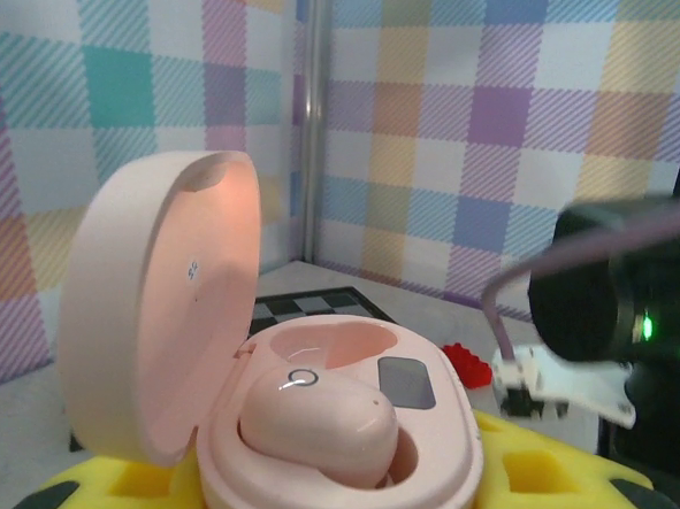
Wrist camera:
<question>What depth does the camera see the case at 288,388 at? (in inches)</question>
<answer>It's roughly 2.6 inches from the lens.</answer>
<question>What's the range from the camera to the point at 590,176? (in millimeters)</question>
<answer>Looks like 672 millimeters.</answer>
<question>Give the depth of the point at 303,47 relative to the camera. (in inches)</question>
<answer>I'd say 32.3 inches.</answer>
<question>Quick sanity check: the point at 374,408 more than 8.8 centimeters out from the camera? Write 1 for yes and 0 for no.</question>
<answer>0</answer>
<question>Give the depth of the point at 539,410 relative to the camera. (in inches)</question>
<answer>The point at 539,410 sits about 10.4 inches away.</answer>
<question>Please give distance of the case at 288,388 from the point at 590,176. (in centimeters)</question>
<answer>72.8 centimeters or so.</answer>
